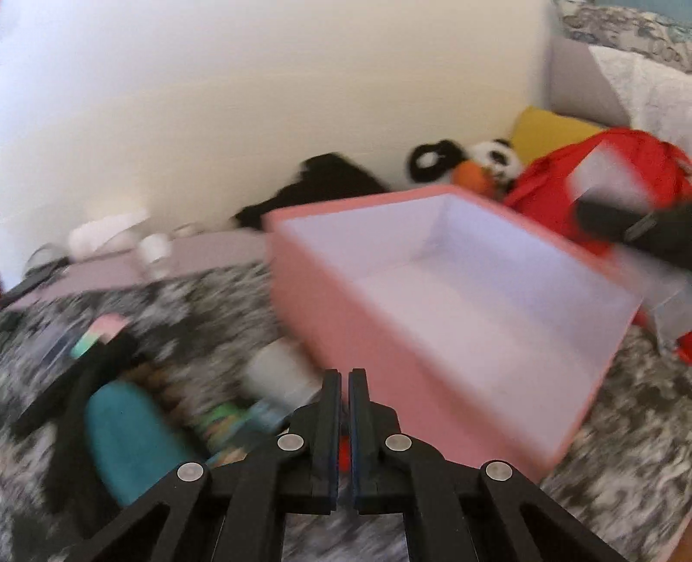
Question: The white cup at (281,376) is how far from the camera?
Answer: Approx. 0.260 metres

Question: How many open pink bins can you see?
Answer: Just one

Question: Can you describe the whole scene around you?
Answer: Your black gripper points toward a patterned grey, black and white fabric surface scattered with small items, including a rounded teal object and some white ones. A pink box with a pale interior lies tilted on the surface, with its open side showing. Behind it are a dark bundle, a black-and-white plush toy, something yellow and a large red item, all near a pale wall.

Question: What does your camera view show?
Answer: It shows a black gripper in front of a tilted pink box and assorted items on a patterned surface, with a pale wall behind.

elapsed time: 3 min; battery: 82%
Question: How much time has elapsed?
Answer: 3 minutes have elapsed.

